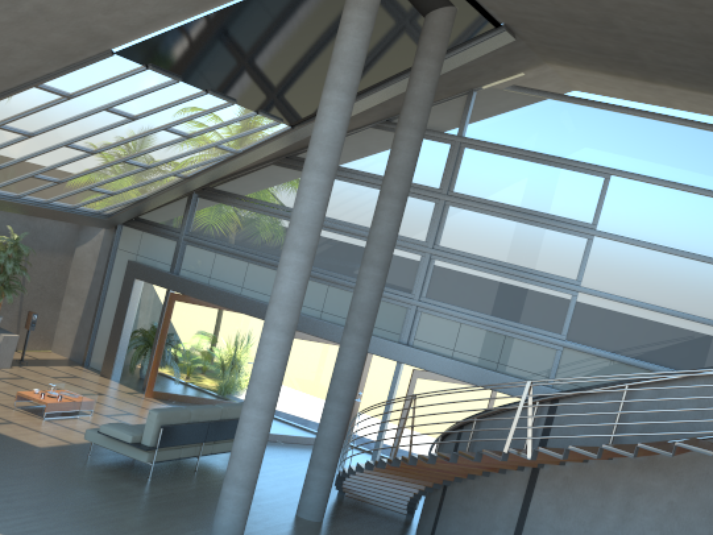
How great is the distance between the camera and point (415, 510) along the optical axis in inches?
694

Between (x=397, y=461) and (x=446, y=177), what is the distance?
6.50 metres

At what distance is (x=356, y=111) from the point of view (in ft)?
60.8

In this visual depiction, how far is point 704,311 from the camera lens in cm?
1784

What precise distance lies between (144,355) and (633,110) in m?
10.5

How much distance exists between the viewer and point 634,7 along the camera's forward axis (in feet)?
45.0

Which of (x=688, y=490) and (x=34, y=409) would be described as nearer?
(x=688, y=490)

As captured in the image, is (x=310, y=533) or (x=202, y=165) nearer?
(x=310, y=533)

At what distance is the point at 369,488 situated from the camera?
53.6ft

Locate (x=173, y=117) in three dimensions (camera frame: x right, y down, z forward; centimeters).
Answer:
(-269, -219, 1715)

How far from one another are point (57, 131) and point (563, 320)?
819 centimetres

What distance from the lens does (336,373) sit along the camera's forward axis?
15.4m

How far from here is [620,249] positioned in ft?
59.7

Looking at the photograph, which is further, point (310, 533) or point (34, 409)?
point (34, 409)

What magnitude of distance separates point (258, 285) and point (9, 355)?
180 inches

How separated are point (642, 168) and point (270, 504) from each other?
7674 mm

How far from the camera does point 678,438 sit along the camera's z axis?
12.7 metres

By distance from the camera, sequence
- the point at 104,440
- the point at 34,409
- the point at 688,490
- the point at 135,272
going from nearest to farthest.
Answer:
the point at 688,490, the point at 104,440, the point at 34,409, the point at 135,272

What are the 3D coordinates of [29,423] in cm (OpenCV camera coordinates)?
(-474, 226, 1663)

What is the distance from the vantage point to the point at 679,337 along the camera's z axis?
17.9 metres

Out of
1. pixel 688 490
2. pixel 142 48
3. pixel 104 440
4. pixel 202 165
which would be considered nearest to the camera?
pixel 688 490

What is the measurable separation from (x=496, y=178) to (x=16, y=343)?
880cm

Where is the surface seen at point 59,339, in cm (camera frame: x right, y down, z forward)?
(-596, 144, 2316)
